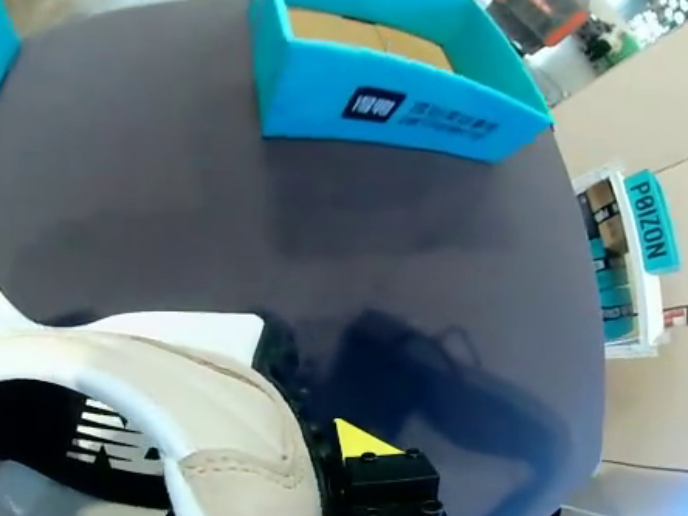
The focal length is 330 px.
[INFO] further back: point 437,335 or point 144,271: point 437,335
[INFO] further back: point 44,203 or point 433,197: point 433,197
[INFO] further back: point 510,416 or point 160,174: point 510,416
